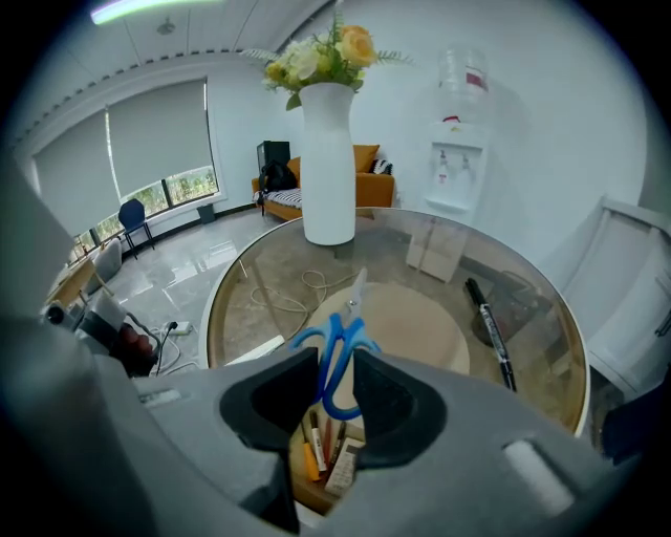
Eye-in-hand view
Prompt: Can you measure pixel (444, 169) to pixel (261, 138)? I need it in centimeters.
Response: 306.7 cm.

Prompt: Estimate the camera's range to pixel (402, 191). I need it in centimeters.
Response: 112.8 cm.

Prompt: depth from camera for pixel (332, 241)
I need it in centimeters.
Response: 26.2 cm.

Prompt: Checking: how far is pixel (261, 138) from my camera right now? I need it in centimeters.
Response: 218.6 cm.

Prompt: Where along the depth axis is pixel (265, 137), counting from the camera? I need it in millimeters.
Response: 2209 mm.

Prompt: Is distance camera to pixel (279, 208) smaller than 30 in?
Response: Nope.

